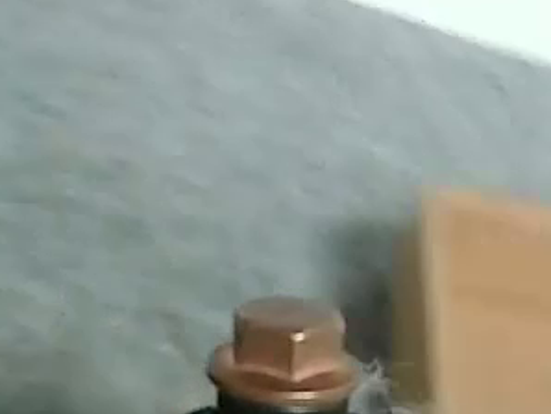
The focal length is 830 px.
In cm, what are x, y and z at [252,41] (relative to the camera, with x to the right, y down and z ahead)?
(-1.0, -7.1, 37.1)

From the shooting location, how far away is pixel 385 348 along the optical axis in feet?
0.823

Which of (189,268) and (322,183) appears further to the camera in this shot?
(322,183)

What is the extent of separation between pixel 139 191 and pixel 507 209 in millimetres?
119

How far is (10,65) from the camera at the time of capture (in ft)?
1.033

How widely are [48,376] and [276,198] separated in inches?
4.22

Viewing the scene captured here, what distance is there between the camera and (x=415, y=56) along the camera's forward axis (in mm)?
397

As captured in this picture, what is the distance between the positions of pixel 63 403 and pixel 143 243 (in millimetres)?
65

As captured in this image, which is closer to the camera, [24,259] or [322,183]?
[24,259]

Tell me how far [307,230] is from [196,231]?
0.039 meters

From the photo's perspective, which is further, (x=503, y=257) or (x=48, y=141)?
(x=48, y=141)

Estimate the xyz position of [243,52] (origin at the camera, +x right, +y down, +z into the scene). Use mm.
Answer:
(-13, -65, 362)

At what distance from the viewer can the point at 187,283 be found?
252 mm

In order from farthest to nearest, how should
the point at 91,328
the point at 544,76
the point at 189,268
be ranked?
the point at 544,76 → the point at 189,268 → the point at 91,328

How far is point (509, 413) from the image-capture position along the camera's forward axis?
0.786ft

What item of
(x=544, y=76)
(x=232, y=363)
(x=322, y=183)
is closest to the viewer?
(x=232, y=363)

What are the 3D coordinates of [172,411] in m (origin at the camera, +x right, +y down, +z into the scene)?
(-0.027, 0.053, 0.216)

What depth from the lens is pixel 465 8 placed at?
41.7cm

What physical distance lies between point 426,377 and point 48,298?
0.108 meters

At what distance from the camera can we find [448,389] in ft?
0.627

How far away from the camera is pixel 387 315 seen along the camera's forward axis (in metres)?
0.259

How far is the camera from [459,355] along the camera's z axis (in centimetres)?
25.3

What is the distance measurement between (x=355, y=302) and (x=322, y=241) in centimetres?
2.8
